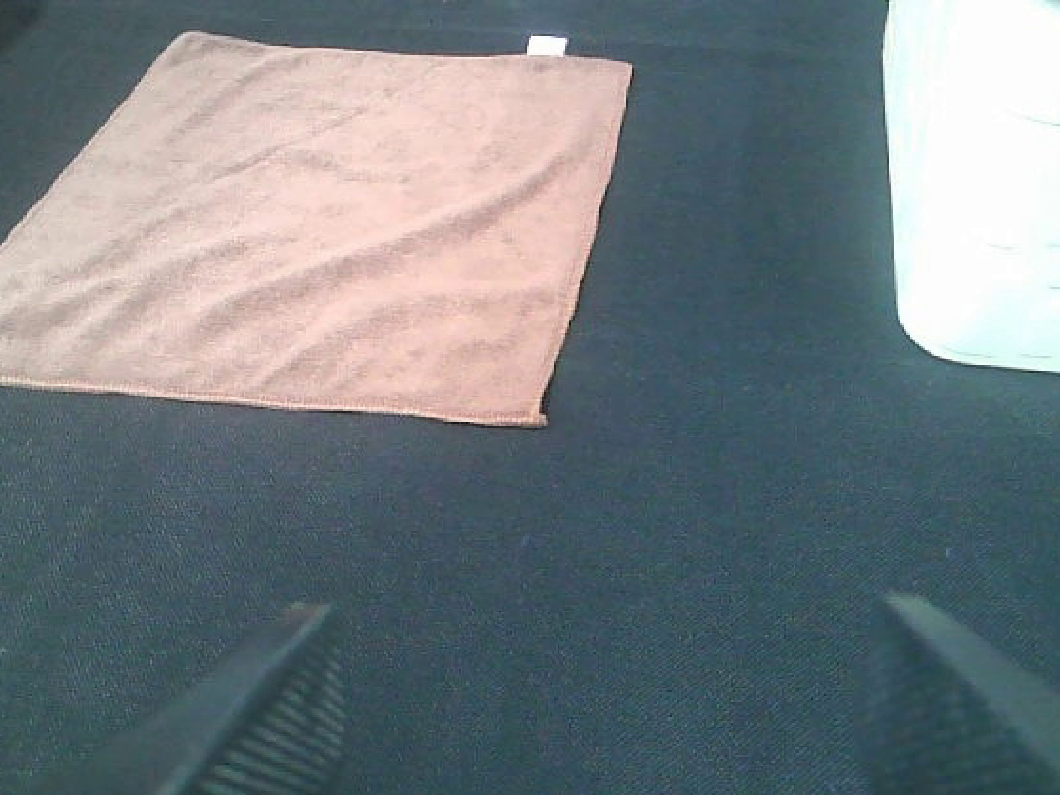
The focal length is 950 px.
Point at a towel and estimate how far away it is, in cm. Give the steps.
Location: (311, 219)
Opposite edges: (38, 201), (590, 245)
Size in pixels = sqrt((590 - 38)**2 + (245 - 201)**2) = 554 px
Actual size ~ 32.8 cm
Distance from the camera = focal length * actual size / size in pixels = 950 * 32.8 / 554 = 56.2 cm
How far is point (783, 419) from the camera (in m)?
0.454
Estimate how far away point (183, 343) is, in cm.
49.2
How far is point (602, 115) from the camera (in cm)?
61.4
